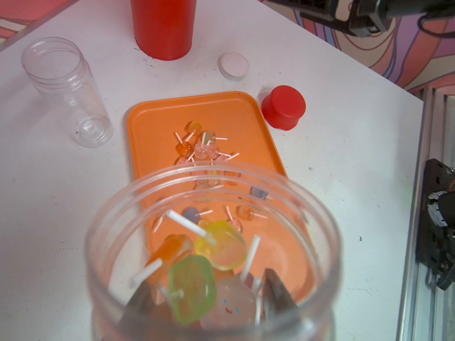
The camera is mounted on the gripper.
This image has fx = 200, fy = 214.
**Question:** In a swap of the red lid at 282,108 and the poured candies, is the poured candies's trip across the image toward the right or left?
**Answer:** right

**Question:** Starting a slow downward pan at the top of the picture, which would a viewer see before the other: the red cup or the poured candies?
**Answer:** the red cup

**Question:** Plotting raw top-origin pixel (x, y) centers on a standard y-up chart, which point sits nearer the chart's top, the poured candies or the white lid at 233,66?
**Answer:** the poured candies

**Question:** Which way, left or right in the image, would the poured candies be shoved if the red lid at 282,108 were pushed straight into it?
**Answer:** left

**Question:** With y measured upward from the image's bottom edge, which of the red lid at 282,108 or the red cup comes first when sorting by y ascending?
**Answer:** the red lid

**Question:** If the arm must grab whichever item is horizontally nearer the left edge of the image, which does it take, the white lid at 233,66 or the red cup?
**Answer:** the red cup

